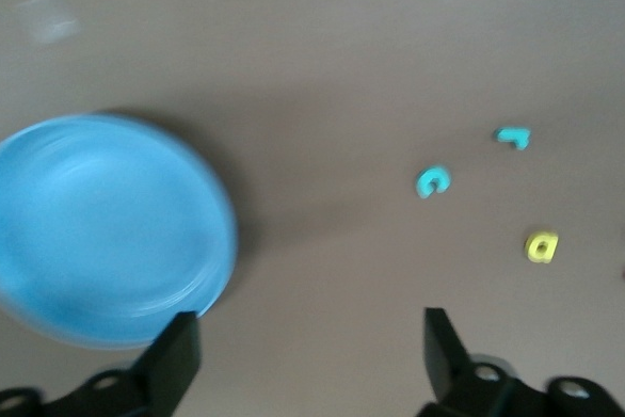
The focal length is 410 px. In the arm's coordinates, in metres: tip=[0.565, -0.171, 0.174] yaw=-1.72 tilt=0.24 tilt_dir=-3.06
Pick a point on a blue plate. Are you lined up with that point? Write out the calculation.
Blue plate: at (116, 224)
Going straight down, the gripper lands at: (313, 170)
Offset right in the image ≈ -0.165 m
Offset up in the image ≈ -0.040 m
Image right, in the arm's axes = (cos(yaw), sin(yaw)) = (cos(-1.72), sin(-1.72)) = (-0.149, -0.989)
Image up, in the arm's axes = (-sin(yaw), cos(yaw)) = (0.989, -0.149)
Move = offset right × image right + offset up × image up = -0.165 × (-0.149, -0.989) + (-0.040) × (0.989, -0.149) = (-0.015, 0.169) m
Target = tip + move = (0.565, -0.171) + (-0.015, 0.169) = (0.550, -0.002) m
Length of the move = √((-0.015)² + 0.169²) = 0.170 m
Lined up (within 0.02 m)? 0.170 ≥ 0.02, so no
